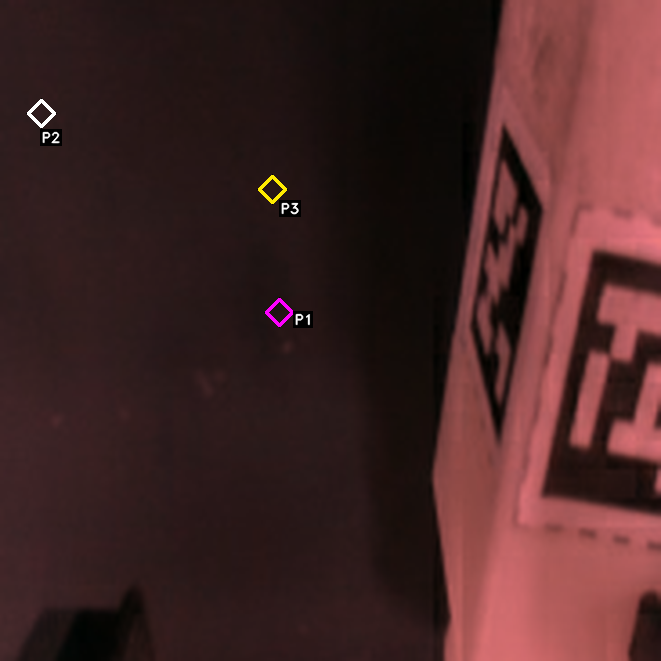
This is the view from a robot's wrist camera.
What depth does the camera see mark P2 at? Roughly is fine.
Around 9 cm
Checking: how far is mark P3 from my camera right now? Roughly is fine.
Around 9 cm
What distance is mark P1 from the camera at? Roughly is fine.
Around 10 cm
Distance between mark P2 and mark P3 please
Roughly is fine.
Around 4 cm
